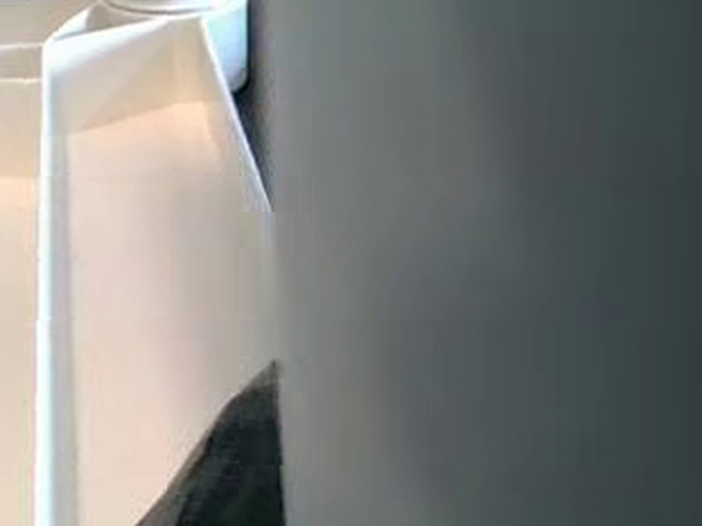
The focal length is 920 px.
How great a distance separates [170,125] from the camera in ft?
1.012

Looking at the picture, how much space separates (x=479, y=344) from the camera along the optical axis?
0.053 meters

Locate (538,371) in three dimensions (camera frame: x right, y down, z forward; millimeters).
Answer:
(11, 6, 52)

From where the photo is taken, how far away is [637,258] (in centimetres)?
4.8

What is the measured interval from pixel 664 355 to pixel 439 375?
0.013 m

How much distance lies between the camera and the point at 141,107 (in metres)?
0.316

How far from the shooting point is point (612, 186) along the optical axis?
48 millimetres

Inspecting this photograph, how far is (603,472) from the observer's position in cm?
5.1

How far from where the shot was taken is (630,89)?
0.153 ft

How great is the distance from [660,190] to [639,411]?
0.041 ft

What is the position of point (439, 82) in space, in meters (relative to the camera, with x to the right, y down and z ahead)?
(0.005, -0.011, 0.054)

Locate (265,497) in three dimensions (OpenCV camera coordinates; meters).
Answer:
(-0.006, 0.016, 0.064)

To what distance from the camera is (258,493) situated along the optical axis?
0.064 metres

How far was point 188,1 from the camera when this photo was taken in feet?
1.112
